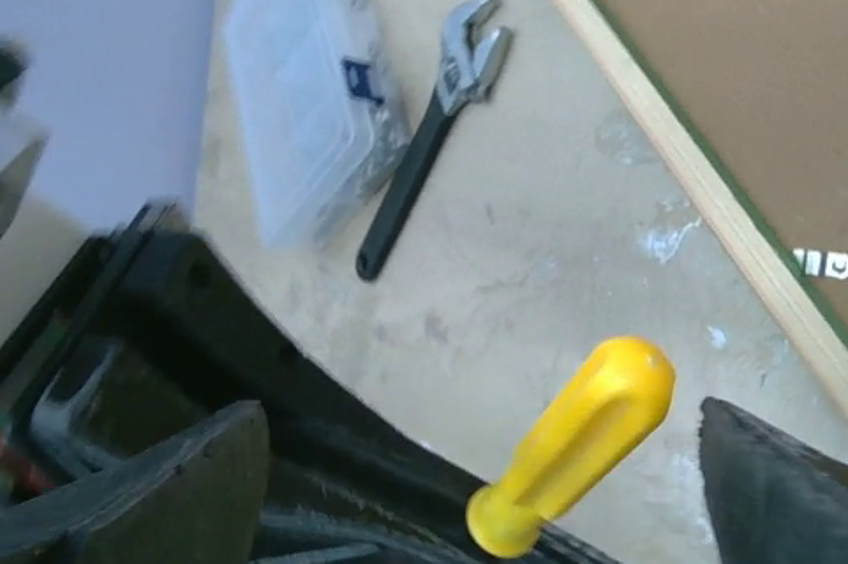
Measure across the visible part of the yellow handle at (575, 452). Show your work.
Physical size: about 1.7 cm
Opposite edges: (537, 421), (602, 475)
Size in the image = sqrt((602 - 537)^2 + (475 - 421)^2) = 85 px
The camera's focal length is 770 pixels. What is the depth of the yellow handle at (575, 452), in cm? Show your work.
Distance from the camera = focal length * physical size / size in the image = 770 * 1.7 / 85 = 15.4 cm
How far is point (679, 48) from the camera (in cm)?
31.1
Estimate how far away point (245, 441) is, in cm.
13.1
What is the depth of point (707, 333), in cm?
30.6
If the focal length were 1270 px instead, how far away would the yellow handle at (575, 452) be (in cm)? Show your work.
Distance from the camera = focal length * physical size / size in the image = 1270 * 1.7 / 85 = 25.4 cm
